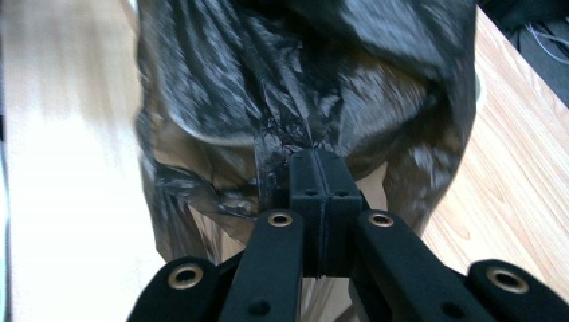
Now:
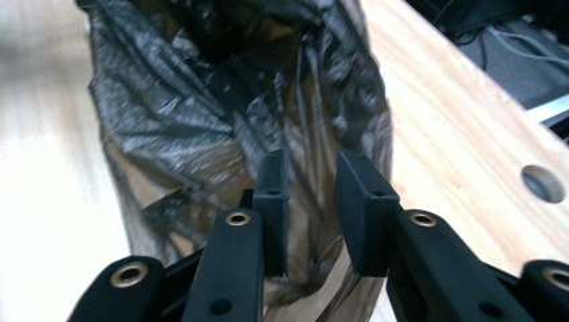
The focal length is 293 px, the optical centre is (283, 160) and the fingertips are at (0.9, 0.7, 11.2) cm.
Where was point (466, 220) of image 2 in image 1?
[506, 237]
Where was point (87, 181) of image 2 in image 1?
[111, 147]
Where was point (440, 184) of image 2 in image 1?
[482, 194]
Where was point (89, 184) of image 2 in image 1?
[112, 150]
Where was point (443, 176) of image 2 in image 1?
[485, 186]
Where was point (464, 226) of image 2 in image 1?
[505, 242]
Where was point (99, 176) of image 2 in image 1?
[124, 145]
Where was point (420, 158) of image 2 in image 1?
[466, 165]
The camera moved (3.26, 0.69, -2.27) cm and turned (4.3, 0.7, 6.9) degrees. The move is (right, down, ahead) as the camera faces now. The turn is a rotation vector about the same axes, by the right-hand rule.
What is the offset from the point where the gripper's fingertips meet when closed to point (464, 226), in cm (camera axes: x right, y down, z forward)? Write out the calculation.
Match in image 1: (505, 242)
Lens distortion: small
With the camera's turn undone = (505, 242) rotated by (-4.3, -0.7, -6.9) degrees = (514, 238)
Shift in x = 514 − 464 = 50 px
Pixels from centre = 514 − 283 = 231 px
Depth = (focal length × move right − pixels from centre × move ahead) / shift = (293 × 3.26 − 231 × (-2.27)) / 50 = (955.18 − (-524.37)) / 50 = 1479.55 / 50 = 29.6 cm
Right of the camera ≈ 18.5 cm
Down from the camera ≈ 6.7 cm
Offset = (right, down, depth) − fingertips = (18.5, 6.7, 29.6) − (0.9, 0.7, 11.2) = (17.6, 6.0, 18.4) cm
Between the fingers? no
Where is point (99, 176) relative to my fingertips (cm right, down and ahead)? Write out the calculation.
Match in image 1: (124, 145)
Lens distortion: small
With the camera's turn undone = (124, 145) rotated by (-4.3, -0.7, -6.9) degrees = (120, 187)
Shift in x = 120 − 99 = 21 px
Pixels from centre = 120 − 283 = -163 px
Depth = (focal length × move right − pixels from centre × move ahead) / shift = (293 × 3.26 − (-163) × (-2.27)) / 21 = (955.18 − 370.01) / 21 = 585.17 / 21 = 27.9 cm
Right of the camera ≈ -17.7 cm
Down from the camera ≈ 1.5 cm
Offset = (right, down, depth) − fingertips = (-17.7, 1.5, 27.9) − (0.9, 0.7, 11.2) = (-18.6, 0.8, 16.7) cm
Between the fingers? no
